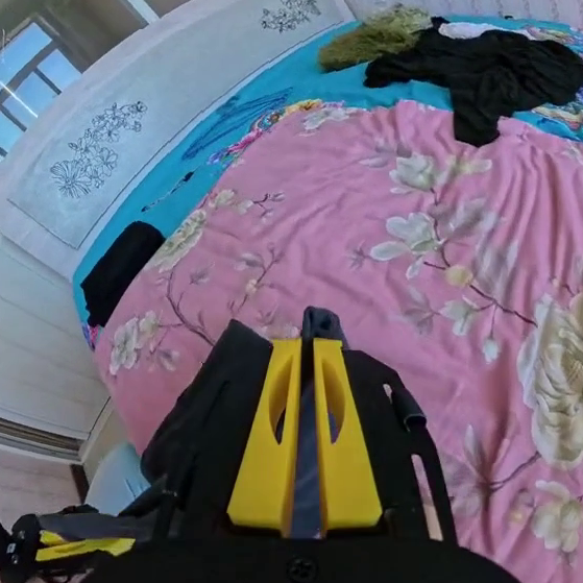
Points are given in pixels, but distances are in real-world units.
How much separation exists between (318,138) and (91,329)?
2.276 feet

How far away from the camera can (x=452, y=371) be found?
0.788ft

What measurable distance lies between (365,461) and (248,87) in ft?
4.16

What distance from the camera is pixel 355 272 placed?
0.34m

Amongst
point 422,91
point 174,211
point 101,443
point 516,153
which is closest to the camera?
point 516,153

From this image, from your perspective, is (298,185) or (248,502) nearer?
(248,502)

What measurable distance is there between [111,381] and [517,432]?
0.61 metres

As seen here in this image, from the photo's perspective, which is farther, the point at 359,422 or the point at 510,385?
the point at 510,385

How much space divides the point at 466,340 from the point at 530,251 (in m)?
0.13

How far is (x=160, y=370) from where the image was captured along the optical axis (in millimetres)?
408

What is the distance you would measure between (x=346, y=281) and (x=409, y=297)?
77 millimetres

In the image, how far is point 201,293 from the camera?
1.453 ft

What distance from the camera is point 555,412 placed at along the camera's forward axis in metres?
0.17

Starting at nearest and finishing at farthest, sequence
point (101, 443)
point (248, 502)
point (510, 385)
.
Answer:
point (248, 502), point (510, 385), point (101, 443)

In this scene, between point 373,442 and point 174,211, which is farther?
point 174,211

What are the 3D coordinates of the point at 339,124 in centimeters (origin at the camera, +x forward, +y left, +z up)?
(54.3, -9.2, 34.0)

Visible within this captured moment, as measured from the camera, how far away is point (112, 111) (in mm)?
777

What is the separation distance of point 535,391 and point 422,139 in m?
0.40

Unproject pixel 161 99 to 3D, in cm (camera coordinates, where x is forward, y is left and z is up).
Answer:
(85.9, 44.8, 67.9)

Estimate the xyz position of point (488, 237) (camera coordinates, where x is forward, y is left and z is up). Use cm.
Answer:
(28.8, -22.2, 7.0)

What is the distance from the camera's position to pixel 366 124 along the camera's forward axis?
49.4cm

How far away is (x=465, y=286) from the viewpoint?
0.909 feet

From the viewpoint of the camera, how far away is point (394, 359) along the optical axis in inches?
10.65
